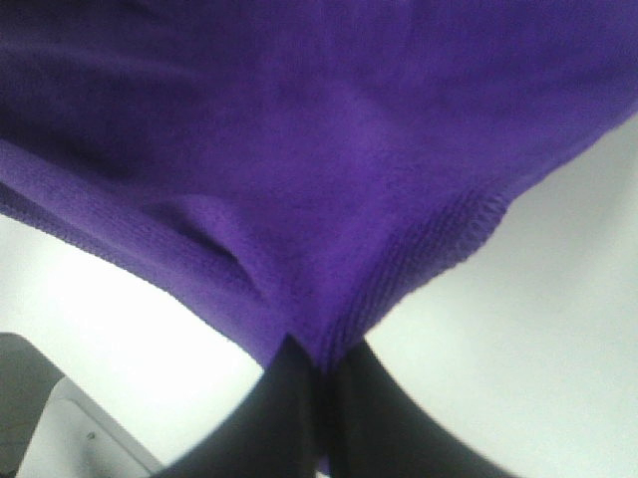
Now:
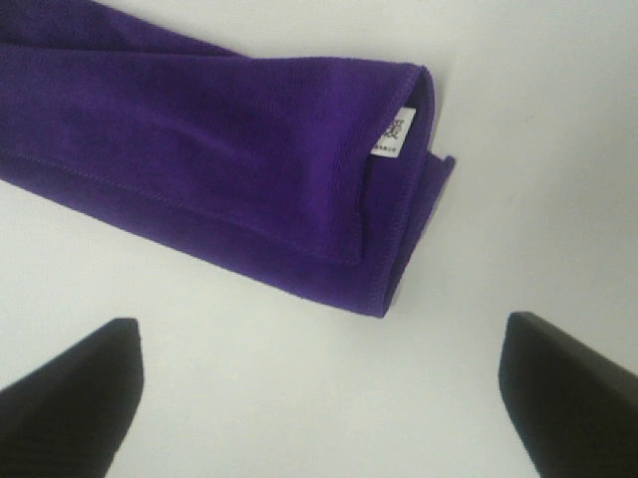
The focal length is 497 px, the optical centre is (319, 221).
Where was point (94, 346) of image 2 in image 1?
on the gripper
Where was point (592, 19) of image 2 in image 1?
out of view
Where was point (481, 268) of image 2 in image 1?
out of view
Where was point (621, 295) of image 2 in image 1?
out of view
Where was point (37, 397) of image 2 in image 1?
on the gripper
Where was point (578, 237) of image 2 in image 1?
out of view
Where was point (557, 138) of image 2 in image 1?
out of view
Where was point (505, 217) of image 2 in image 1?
out of view
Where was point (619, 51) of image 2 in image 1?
out of view
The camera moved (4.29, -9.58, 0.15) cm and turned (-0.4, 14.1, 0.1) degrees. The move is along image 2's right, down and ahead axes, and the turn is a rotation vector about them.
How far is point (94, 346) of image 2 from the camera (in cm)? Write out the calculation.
Same point in image 1: it moves with the camera, so can't triangulate
Depth by eye ≈ 10.0 cm
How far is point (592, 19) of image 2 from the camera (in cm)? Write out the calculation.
Same point in image 1: out of view, so can't triangulate
Depth by eye ≈ 23.0 cm
